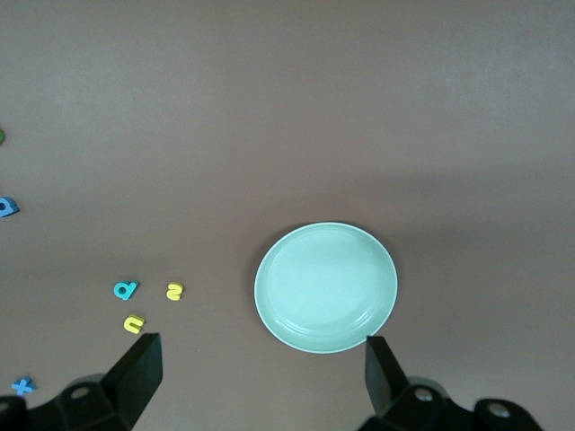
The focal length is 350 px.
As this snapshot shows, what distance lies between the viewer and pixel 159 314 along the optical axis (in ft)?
1.662

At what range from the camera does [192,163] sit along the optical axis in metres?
0.454

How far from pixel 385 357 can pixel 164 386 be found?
51.7 cm

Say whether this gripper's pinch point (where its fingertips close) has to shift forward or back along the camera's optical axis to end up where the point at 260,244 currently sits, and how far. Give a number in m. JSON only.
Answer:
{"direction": "forward", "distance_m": 0.321}

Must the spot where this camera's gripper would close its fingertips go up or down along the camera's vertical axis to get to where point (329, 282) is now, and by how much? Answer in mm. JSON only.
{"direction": "down", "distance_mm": 34}

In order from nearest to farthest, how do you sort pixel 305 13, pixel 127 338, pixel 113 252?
pixel 305 13 → pixel 113 252 → pixel 127 338

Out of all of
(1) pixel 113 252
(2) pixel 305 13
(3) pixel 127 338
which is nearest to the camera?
(2) pixel 305 13

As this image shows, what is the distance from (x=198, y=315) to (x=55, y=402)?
16.63 inches

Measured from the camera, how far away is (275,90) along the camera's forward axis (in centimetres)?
43.5

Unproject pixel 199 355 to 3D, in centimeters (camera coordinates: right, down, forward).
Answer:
(-13.8, 21.0, 52.6)

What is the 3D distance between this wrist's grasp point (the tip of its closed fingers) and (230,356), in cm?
40.2

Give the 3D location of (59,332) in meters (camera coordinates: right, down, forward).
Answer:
(-0.340, 0.171, 0.509)

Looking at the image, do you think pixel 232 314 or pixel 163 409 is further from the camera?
pixel 163 409

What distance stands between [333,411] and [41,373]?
1.498 ft

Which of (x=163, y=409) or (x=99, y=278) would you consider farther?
(x=163, y=409)

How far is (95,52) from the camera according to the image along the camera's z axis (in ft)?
1.369

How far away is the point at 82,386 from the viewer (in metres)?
0.108

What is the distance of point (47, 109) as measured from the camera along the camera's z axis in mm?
432

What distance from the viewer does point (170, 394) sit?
0.541 m

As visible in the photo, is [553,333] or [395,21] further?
[553,333]

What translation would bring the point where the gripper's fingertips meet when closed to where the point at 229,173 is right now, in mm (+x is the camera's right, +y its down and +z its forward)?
(-68, -117, 295)

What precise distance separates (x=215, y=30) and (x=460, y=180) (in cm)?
37.1

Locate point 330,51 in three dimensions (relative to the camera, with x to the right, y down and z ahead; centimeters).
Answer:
(5.0, -20.4, 42.6)

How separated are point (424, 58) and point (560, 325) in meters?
0.455

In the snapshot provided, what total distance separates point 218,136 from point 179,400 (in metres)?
0.414

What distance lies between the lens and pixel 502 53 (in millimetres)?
434

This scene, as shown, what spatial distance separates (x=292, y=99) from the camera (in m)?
0.438
